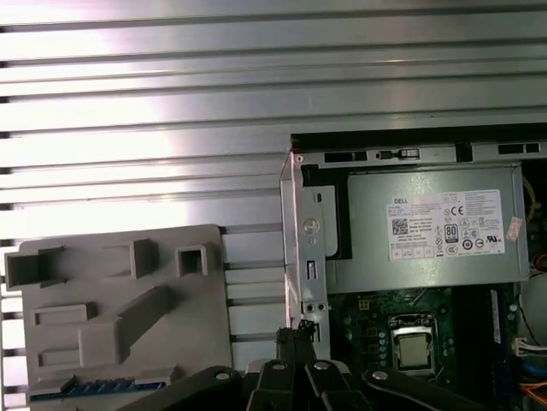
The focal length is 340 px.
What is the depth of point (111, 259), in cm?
36.3
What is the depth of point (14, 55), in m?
0.38
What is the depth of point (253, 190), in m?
0.38
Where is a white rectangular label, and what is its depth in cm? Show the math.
Location: (436, 224)
Endpoints: (388, 228), (501, 221)
Size in pixels = √((501 − 388)² + (228 − 221)²) = 113 px
Actual size ≈ 7.6 cm
Distance = focal length × actual size ÷ size in pixels = 340 × 7.6 ÷ 113 = 22.9 cm
